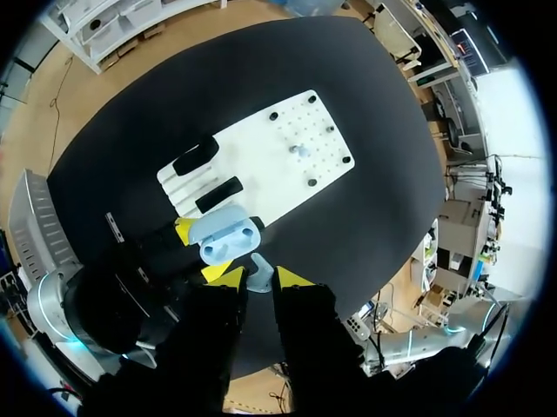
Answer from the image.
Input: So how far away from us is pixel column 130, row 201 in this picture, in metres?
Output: 0.234 metres
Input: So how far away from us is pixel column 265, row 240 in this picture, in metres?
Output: 0.287 metres
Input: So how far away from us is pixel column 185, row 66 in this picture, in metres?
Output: 0.230 metres
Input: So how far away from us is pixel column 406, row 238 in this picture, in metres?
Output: 0.371 metres
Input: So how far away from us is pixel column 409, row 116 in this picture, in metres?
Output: 0.345 metres
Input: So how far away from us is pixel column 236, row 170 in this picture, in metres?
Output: 0.261 metres
